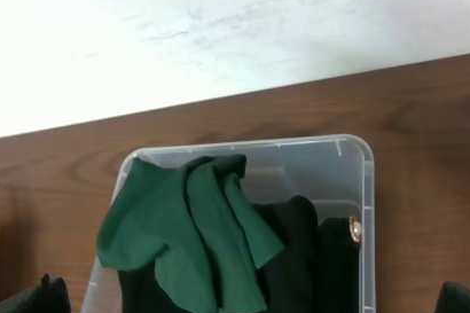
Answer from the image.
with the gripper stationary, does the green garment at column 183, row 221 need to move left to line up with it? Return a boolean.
False
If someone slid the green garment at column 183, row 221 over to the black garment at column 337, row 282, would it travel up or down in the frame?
down
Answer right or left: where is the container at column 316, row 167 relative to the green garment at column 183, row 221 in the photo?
right
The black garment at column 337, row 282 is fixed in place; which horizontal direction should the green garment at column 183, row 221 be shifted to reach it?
right
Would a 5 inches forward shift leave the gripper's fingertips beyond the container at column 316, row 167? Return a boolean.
False
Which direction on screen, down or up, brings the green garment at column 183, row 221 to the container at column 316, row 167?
up
